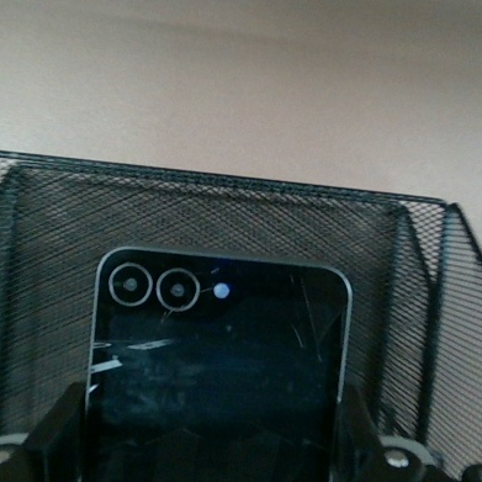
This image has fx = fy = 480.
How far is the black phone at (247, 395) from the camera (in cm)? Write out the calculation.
Real size ≈ 7.5 cm
Edges: (87, 382), (337, 403)
Size in pixels = √((337 − 87)² + (403 − 382)²) = 251 px
Distance from the camera = focal length × real size ÷ size in pixels = 480 × 7.5 ÷ 251 = 14.3 cm
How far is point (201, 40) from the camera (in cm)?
29.5
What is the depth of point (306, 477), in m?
0.14
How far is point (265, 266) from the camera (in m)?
0.14
